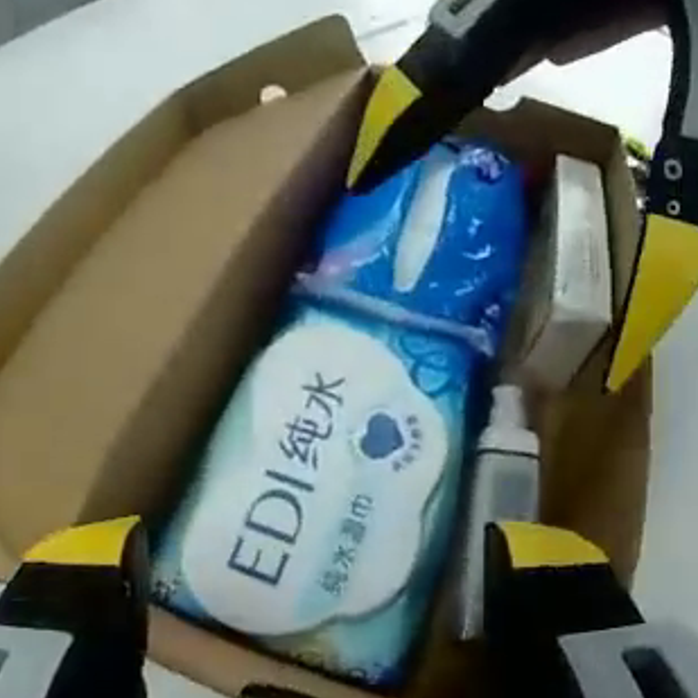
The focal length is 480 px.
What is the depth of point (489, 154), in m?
0.244
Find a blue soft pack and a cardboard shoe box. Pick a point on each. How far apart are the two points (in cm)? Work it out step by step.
Blue soft pack: at (308, 538), depth ≈ 13.6 cm
Cardboard shoe box: at (75, 387), depth ≈ 16.2 cm
Difference in the image plane ≈ 9.6 cm
Depth difference = 16.2 - 13.6 = 2.6 cm
Total distance = √(difference in the image plane² + depth difference²) = √(9.6² + 2.6²) = 9.9 cm
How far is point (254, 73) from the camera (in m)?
0.286
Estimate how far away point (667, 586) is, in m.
0.156
